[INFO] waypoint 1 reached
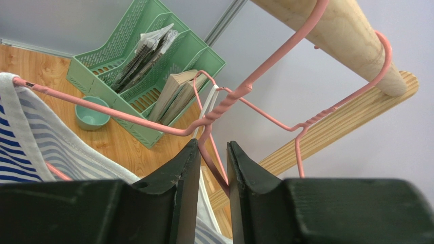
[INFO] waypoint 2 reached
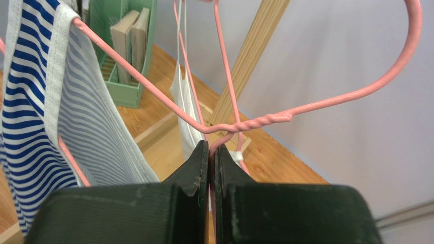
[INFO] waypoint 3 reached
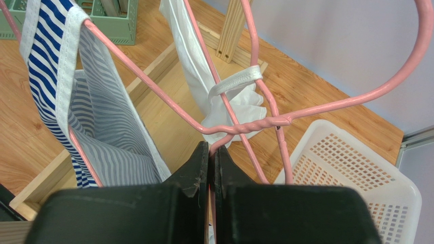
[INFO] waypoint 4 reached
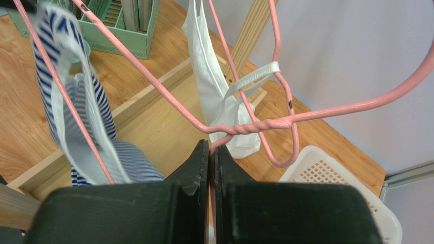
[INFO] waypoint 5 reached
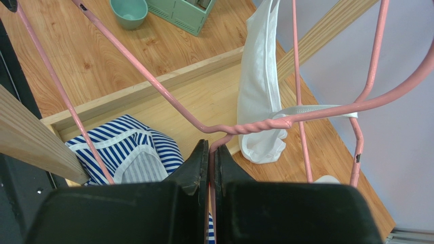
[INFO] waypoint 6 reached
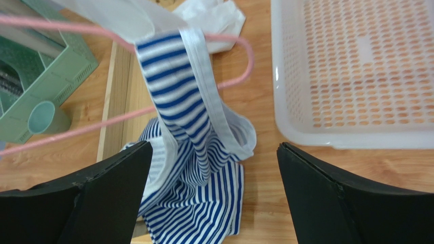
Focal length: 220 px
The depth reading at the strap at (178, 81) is 5.5 inches.
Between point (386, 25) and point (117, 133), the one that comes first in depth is point (386, 25).
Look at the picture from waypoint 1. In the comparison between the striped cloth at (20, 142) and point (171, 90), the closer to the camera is the striped cloth at (20, 142).
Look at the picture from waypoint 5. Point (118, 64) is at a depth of 20.7 inches.
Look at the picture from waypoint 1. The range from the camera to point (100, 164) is 7.1 inches.
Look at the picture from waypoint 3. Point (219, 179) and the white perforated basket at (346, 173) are 21.4 inches apart.
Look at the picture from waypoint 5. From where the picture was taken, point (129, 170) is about 14.3 inches away.
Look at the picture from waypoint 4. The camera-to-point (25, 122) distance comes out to 18.6 inches.
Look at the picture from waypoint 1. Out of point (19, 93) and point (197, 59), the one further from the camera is point (197, 59).
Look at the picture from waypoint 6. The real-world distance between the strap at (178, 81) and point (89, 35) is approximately 26.6 inches.
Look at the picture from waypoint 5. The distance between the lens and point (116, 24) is 22.1 inches.
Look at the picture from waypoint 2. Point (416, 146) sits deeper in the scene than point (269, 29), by 4.3 inches.
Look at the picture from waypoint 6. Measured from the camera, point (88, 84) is 23.4 inches away.
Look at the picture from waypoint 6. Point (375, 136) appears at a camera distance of 8.9 inches.
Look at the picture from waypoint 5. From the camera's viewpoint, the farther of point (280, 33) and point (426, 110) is point (280, 33).
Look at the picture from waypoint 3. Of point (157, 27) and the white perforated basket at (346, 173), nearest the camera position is the white perforated basket at (346, 173).
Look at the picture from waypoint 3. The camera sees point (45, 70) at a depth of 6.3 inches.
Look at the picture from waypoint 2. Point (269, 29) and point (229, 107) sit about 9.4 inches from each other.
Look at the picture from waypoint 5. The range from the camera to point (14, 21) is 18.9 inches.
